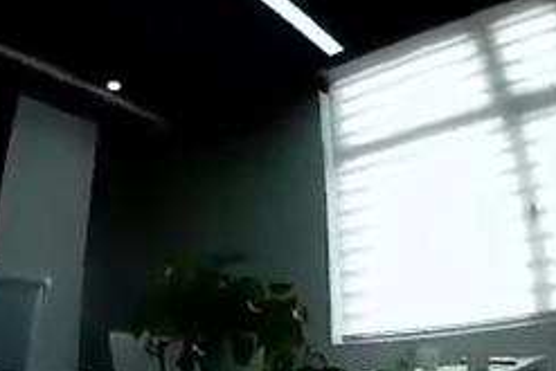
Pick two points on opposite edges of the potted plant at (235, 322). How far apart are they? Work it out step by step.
True size ~ 41.7 cm
Opposite edges: (136, 322), (305, 322)
Size in the image = 305 - 136 = 169 px
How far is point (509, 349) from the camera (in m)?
1.860
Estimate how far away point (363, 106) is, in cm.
282.6
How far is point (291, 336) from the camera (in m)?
1.081
